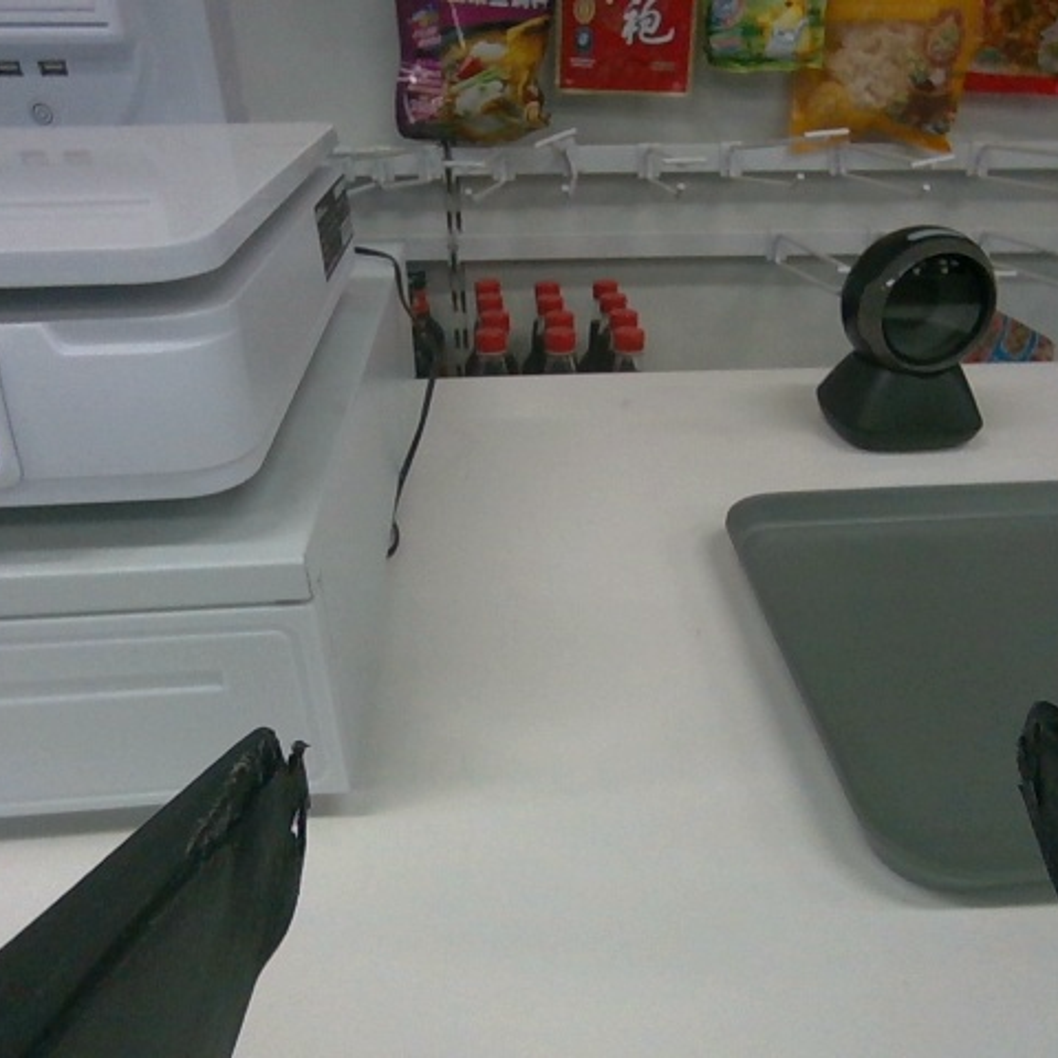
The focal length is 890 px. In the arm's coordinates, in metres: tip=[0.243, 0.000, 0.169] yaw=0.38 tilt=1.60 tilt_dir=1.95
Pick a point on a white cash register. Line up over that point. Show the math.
White cash register: at (71, 397)
Going straight down, the gripper lands: below the picture
Offset right in the picture ~ -0.142 m
Offset up in the picture ~ 0.152 m
Picture right, in the arm's axes = (cos(yaw), sin(yaw)) = (cos(0.38), sin(0.38)) = (0.929, 0.371)
Picture up, in the arm's axes = (-sin(yaw), cos(yaw)) = (-0.371, 0.929)
Move = offset right * picture right + offset up * picture up = -0.142 * (0.929, 0.371) + 0.152 * (-0.371, 0.929) = (-0.188, 0.089) m
Goal = tip + move = (0.243, 0.000) + (-0.188, 0.089) = (0.055, 0.089) m
Distance to move = sqrt((-0.188)**2 + 0.089**2) = 0.208 m
Lined up before the move (within 0.02 m)? 0.208 >= 0.02, so no
